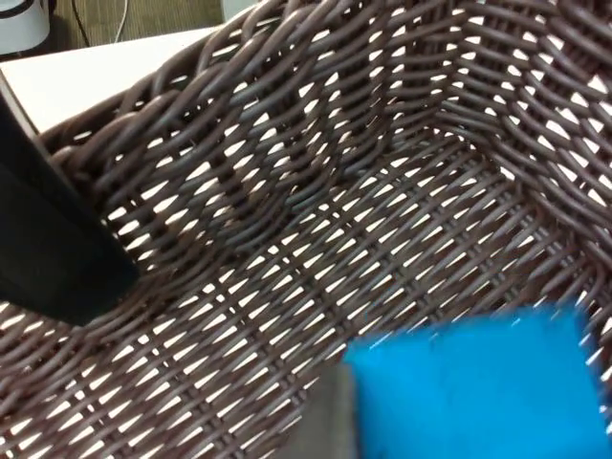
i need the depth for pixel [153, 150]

Depth: 0.149 m.

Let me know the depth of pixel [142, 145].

0.146 m or so.

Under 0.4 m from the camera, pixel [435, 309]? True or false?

True

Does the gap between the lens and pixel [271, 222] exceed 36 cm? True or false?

False

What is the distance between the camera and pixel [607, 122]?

Depth: 0.171 m.

